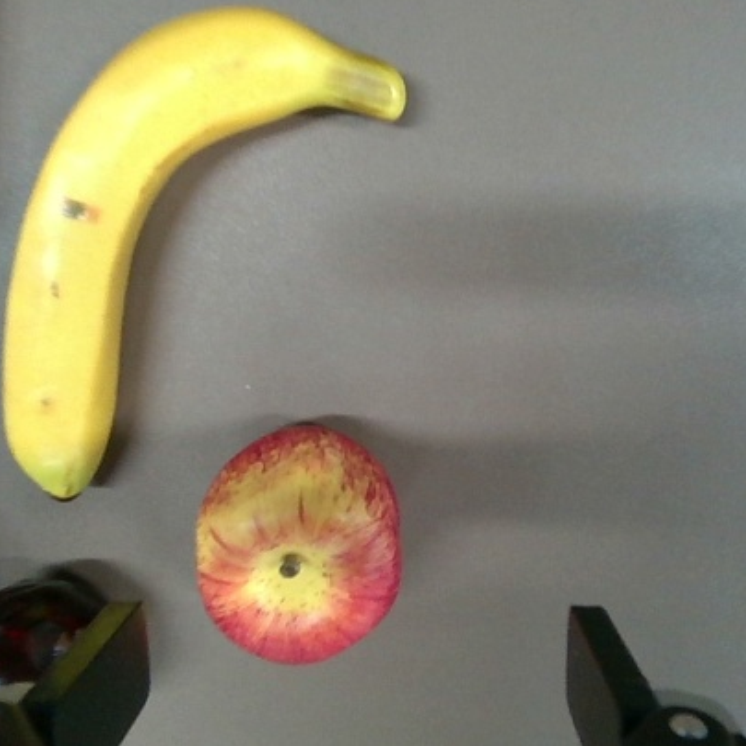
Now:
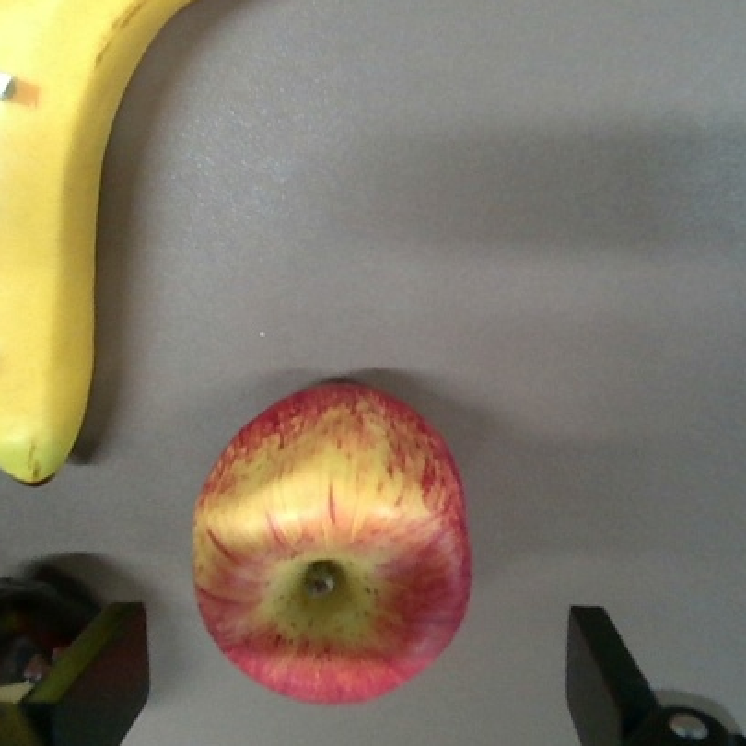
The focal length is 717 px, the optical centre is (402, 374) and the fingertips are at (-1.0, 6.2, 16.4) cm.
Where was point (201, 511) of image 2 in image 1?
[204, 516]
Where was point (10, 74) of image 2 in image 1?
[80, 201]
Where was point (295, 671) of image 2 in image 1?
[270, 636]
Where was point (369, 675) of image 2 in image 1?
[324, 638]
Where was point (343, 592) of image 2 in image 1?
[307, 576]
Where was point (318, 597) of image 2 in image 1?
[288, 581]
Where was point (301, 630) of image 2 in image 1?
[275, 605]
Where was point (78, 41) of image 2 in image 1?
[129, 178]
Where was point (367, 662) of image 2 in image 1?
[323, 628]
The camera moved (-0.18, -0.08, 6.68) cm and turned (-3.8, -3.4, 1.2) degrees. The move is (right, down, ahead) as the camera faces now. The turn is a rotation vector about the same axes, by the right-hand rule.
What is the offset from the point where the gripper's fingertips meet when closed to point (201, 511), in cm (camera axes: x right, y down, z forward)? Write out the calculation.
Match in image 1: (204, 516)
Lens distortion: small
Without the rotation = (204, 516) rotated by (3.8, 3.4, -1.2) degrees = (253, 469)
Parallax in x = 253 - 201 = 52 px
Pixels from centre = 253 - 402 = -149 px
Depth = (focal length · move right - pixels from centre · move ahead) / parallax = (717 · (-0.18) - (-149) · 6.68) / 52 = (-129.06 - (-995.32)) / 52 = 866.26 / 52 = 16.7 cm
Right of the camera = (x - centre x) · depth / focal length = (201 - 402) · 16.7 / 717 = -4.7 cm
Down from the camera = (y - centre y) · depth / focal length = (511 - 374) · 16.7 / 717 = 3.2 cm
Offset = (right, down, depth) - fingertips = (-4.7, 3.2, 16.7) - (-1.0, 6.2, 16.4) = (-3.7, -3.0, 0.3) cm
Between the fingers? no
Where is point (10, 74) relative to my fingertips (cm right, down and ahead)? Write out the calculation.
Match in image 1: (80, 201)
Lens distortion: small
Without the rotation = (80, 201) rotated by (3.8, 3.4, -1.2) degrees = (121, 161)
Parallax in x = 121 - 10 = 111 px
Pixels from centre = 121 - 402 = -281 px
Depth = (focal length · move right - pixels from centre · move ahead) / parallax = (717 · (-0.18) - (-281) · 6.68) / 111 = (-129.06 - (-1877.08)) / 111 = 1748.02 / 111 = 15.7 cm
Right of the camera ≈ -8.7 cm
Down from the camera ≈ -6.7 cm
Offset = (right, down, depth) - fingertips = (-8.7, -6.7, 15.7) - (-1.0, 6.2, 16.4) = (-7.7, -12.9, -0.7) cm
Between the fingers? no
